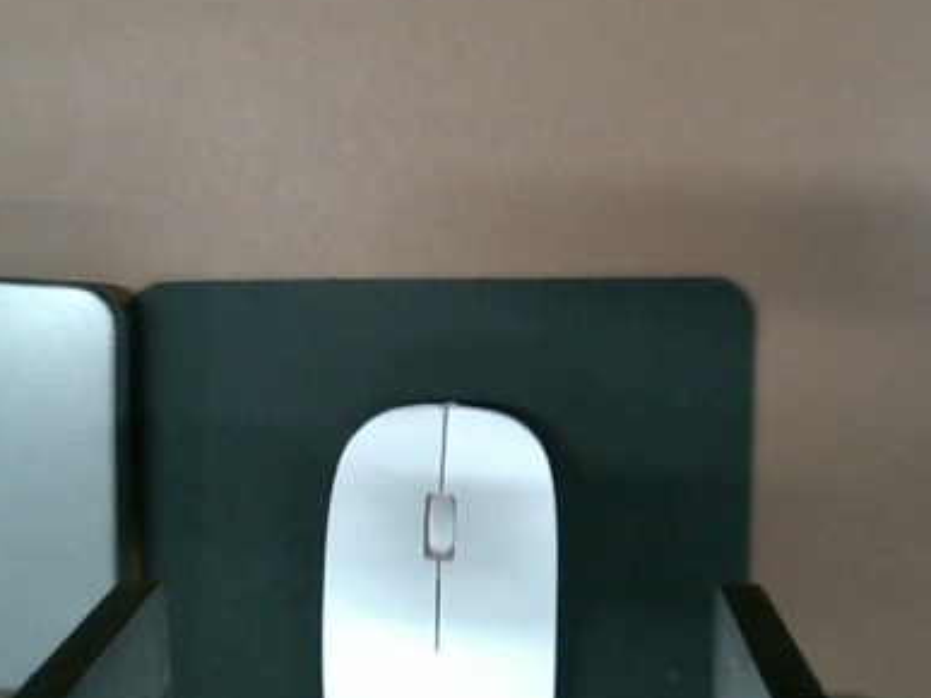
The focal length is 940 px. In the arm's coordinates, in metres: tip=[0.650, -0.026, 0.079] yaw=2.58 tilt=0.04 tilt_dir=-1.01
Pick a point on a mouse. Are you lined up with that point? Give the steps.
Mouse: at (439, 612)
Where the gripper would land: (469, 511)
Offset right in the picture ≈ -0.009 m
Offset up in the picture ≈ -0.027 m
Picture right, in the arm's axes = (cos(yaw), sin(yaw)) = (cos(2.58), sin(2.58)) = (-0.846, 0.533)
Picture up, in the arm's axes = (-sin(yaw), cos(yaw)) = (-0.533, -0.846)
Move = offset right · picture right + offset up · picture up = -0.009 · (-0.846, 0.533) + (-0.027) · (-0.533, -0.846) = (0.022, 0.018) m
Goal = tip + move = (0.650, -0.026) + (0.022, 0.018) = (0.672, -0.008) m
Distance to move = √(0.022² + 0.018²) = 0.028 m
Lined up (within 0.02 m)? 0.028 ≥ 0.02, so no
